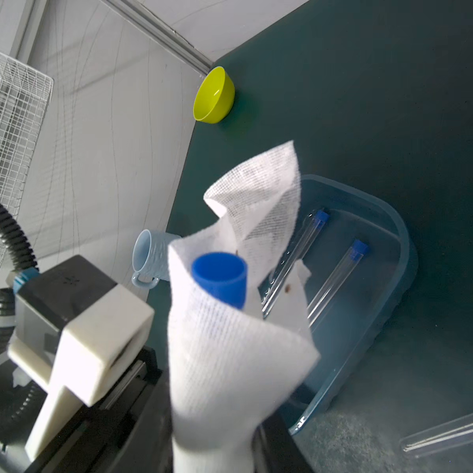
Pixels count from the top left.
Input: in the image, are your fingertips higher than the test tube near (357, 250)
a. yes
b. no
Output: b.
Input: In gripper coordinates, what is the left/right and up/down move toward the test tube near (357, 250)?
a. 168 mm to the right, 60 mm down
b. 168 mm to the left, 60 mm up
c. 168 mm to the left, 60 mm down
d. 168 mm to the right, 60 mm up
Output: a.
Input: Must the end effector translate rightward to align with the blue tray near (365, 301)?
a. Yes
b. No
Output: a.
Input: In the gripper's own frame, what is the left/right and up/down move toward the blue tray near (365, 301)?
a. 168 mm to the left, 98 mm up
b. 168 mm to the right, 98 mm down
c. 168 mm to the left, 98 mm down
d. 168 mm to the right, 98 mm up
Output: b.
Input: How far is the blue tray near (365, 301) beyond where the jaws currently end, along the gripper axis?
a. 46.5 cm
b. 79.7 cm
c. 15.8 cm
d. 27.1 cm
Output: c.
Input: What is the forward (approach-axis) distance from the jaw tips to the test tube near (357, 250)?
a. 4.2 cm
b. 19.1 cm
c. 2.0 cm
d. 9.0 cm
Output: b.
